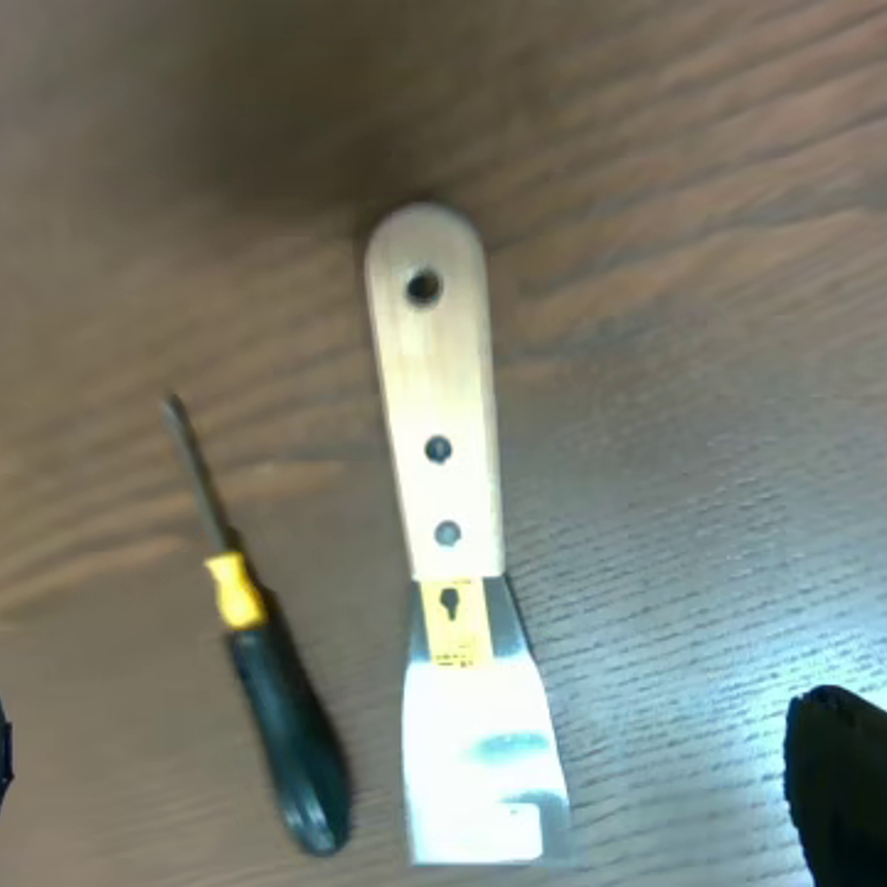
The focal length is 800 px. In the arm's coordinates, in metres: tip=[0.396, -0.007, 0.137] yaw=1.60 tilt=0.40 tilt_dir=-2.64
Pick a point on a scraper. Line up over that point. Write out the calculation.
Scraper: at (481, 765)
Where the gripper would land: (485, 515)
Error right in the image ≈ -0.001 m
Error up in the image ≈ -0.081 m
Image right, in the arm's axes = (cos(yaw), sin(yaw)) = (cos(1.60), sin(1.60)) = (-0.029, 1.000)
Image up, in the arm's axes = (-sin(yaw), cos(yaw)) = (-1.000, -0.029)
Move = error right * image right + error up * image up = -0.001 * (-0.029, 1.000) + (-0.081) * (-1.000, -0.029) = (0.081, 0.001) m
New position = tip + move = (0.396, -0.007) + (0.081, 0.001) = (0.477, -0.006) m
Distance to move = sqrt(0.081^2 + 0.001^2) = 0.081 m
Lined up already (within 0.02 m)? 0.081 >= 0.02, so no
